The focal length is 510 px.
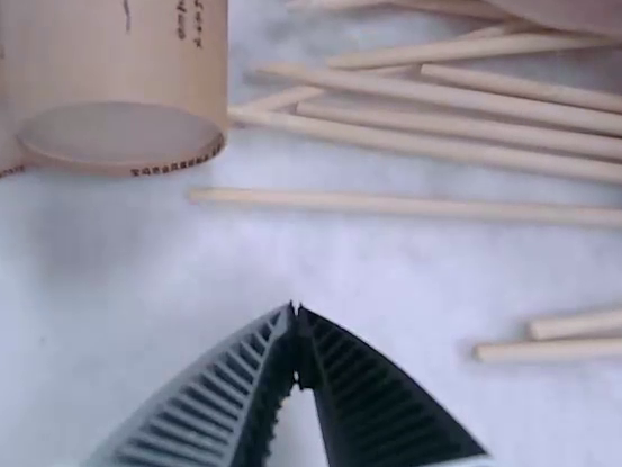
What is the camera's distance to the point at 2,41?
0.409 feet

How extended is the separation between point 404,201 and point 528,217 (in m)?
0.035

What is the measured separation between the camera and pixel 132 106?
11.9 cm

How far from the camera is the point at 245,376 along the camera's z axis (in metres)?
0.106

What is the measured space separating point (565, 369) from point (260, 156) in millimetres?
109

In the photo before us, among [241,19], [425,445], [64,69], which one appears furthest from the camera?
[241,19]

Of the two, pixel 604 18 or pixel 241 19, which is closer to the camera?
pixel 604 18

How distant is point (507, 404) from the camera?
13.6 centimetres

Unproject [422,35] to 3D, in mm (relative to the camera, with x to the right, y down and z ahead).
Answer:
(37, -65, 166)

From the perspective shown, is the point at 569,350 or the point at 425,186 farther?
the point at 425,186

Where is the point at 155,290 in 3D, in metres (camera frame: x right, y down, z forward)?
(-0.049, 0.018, 0.163)

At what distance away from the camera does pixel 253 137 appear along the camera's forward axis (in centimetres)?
16.9

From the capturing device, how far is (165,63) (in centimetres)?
12.2

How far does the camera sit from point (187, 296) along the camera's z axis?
160 mm

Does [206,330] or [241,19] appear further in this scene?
[241,19]

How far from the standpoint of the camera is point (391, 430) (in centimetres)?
9.0

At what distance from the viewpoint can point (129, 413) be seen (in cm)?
15.6

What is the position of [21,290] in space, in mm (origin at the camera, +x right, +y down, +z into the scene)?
(-96, 19, 173)

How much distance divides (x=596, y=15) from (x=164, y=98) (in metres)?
0.131

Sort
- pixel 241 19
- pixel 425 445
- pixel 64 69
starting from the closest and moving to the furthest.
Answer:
pixel 425 445, pixel 64 69, pixel 241 19

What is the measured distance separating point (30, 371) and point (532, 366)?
152mm

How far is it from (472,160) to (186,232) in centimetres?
9.3

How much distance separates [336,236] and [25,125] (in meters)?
0.087
